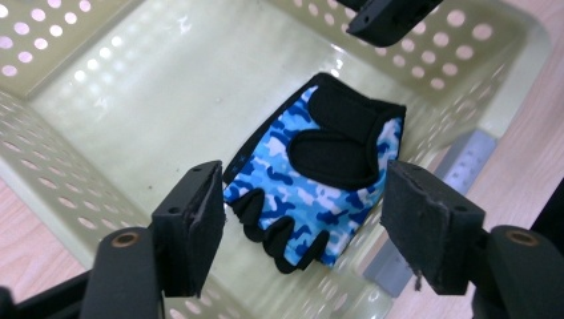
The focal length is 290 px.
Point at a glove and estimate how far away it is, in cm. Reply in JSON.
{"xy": [303, 176], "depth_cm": 17.4}
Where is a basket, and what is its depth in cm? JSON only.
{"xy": [144, 83], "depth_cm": 22.9}
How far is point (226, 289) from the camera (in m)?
0.181
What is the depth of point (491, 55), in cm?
15.3
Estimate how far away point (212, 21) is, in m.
0.244
